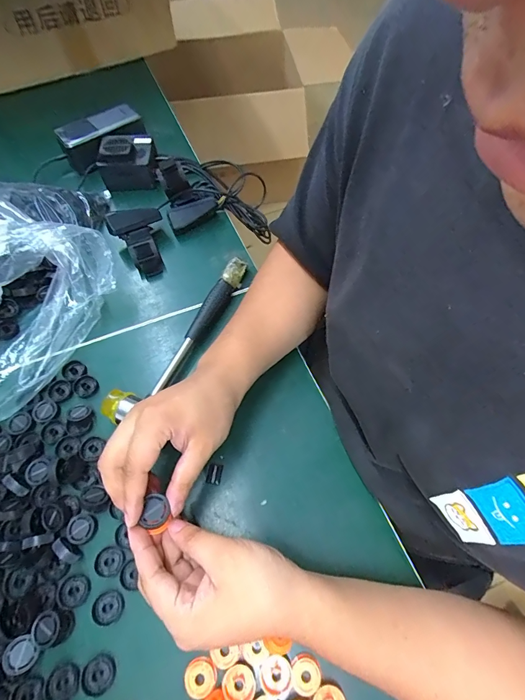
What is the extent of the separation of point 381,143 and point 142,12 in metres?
0.720

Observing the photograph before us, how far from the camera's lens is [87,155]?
557 mm

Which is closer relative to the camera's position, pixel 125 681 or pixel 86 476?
pixel 125 681

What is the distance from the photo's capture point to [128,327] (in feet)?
1.464

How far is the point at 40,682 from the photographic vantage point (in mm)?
292

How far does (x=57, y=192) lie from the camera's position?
0.491 metres

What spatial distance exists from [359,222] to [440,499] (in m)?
0.213

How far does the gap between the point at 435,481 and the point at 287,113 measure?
4.372ft

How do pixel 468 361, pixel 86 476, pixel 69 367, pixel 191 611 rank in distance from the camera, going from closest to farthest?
pixel 468 361 → pixel 191 611 → pixel 86 476 → pixel 69 367

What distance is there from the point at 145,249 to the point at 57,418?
0.232 meters

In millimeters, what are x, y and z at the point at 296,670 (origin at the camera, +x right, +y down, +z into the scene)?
(27, 257, 290)

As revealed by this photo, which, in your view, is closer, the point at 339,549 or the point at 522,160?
the point at 522,160

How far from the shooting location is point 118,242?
0.513 meters

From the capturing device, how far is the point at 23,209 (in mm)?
467

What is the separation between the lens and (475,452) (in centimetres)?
22.4

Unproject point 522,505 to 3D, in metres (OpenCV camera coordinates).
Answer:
(0.147, 0.088, 0.205)

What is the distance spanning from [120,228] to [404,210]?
373mm

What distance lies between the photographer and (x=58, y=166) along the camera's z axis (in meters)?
0.565

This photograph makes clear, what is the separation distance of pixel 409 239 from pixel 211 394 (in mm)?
191

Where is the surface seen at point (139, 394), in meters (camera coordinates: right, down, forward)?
(-0.141, 0.051, 0.413)

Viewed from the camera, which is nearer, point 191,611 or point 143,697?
point 191,611

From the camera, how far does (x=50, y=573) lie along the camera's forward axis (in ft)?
1.074

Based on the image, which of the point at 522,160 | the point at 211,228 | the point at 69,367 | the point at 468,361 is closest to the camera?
the point at 522,160
